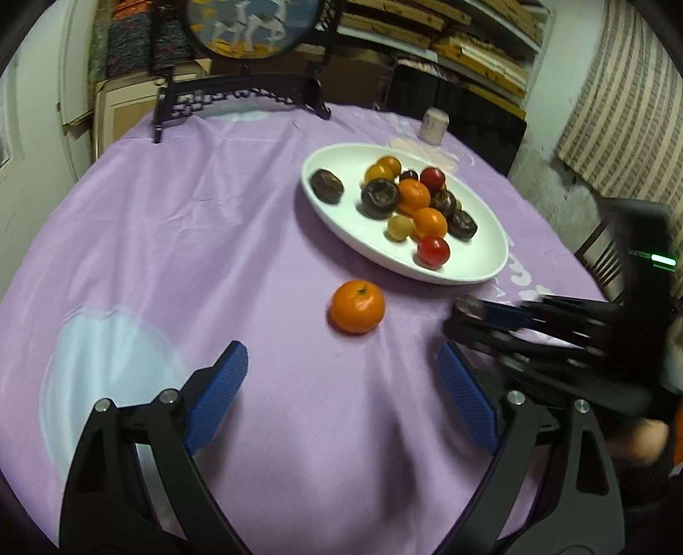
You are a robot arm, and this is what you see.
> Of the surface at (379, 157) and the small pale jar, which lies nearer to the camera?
surface at (379, 157)
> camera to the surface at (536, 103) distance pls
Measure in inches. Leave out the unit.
43.6
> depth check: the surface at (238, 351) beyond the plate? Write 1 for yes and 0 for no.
0
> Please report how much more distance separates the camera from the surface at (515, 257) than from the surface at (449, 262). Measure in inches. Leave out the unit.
2.2
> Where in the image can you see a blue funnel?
Not in the image.
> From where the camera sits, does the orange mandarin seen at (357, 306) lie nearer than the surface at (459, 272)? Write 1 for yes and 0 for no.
1
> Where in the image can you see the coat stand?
No coat stand in this image.
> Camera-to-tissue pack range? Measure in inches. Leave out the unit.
Not in the image.
